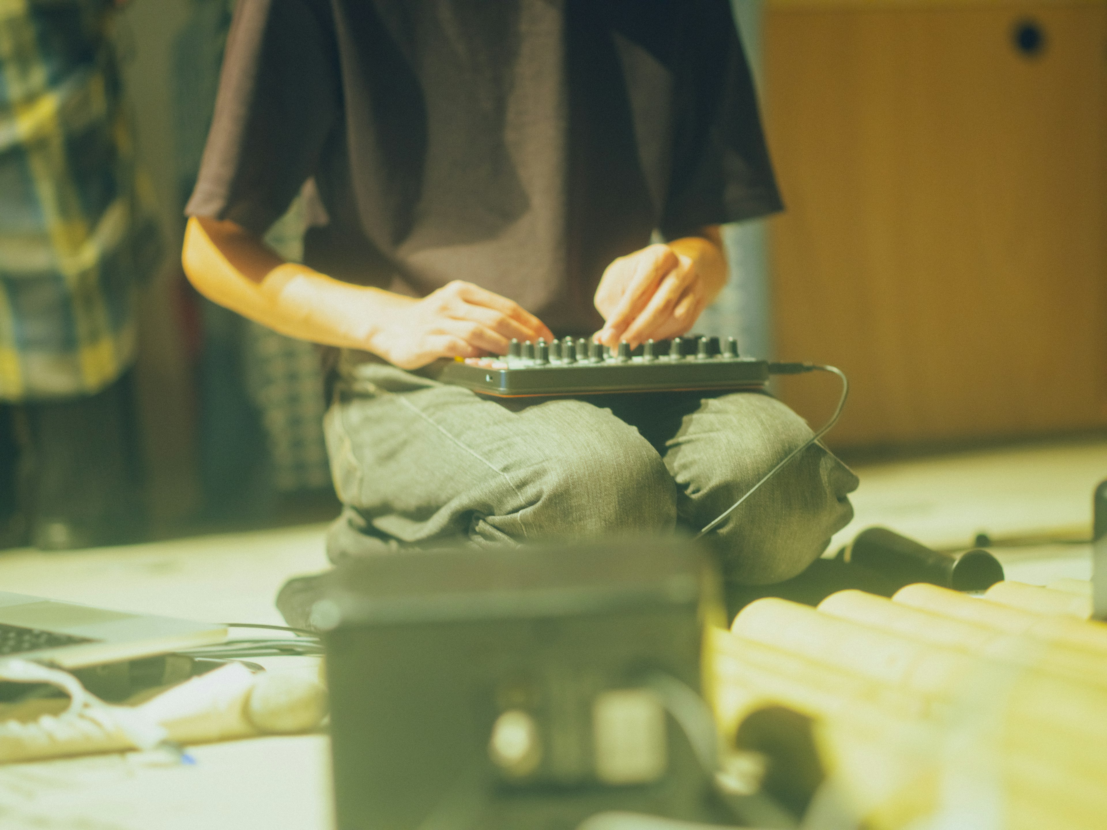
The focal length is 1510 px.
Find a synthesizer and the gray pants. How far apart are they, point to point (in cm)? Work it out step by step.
Synthesizer: at (607, 369), depth: about 128.7 cm
Gray pants: at (574, 469), depth: about 125.7 cm
Offset across the image: about 9.0 cm
Depth offset = 128.7 - 125.7 = 3.0 cm
Distance = sqrt(offset across the image^2 + depth offset^2) = sqrt(9.0^2 + 3.0^2) = 9.5 cm
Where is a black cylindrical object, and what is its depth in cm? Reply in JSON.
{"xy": [922, 561], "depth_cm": 144.1}
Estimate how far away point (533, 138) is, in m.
1.476
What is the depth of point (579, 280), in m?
1.488
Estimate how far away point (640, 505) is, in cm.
128.5
